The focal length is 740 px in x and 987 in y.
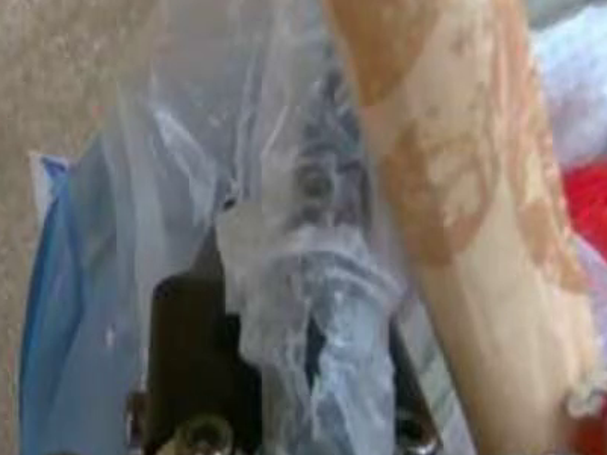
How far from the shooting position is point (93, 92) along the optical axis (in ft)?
1.63

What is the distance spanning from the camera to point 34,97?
477 mm

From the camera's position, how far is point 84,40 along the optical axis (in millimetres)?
508

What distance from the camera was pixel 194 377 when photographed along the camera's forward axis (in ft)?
0.35

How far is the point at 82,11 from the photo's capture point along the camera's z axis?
514mm
